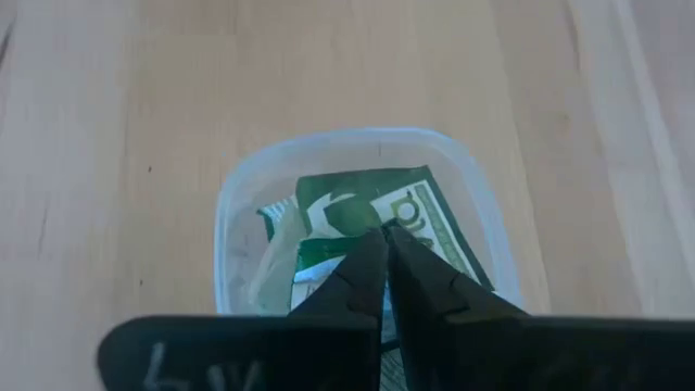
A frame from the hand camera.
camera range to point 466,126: 7.0 in
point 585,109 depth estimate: 7.5 in
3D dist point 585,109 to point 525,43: 1.9 in
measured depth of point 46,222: 5.4 in
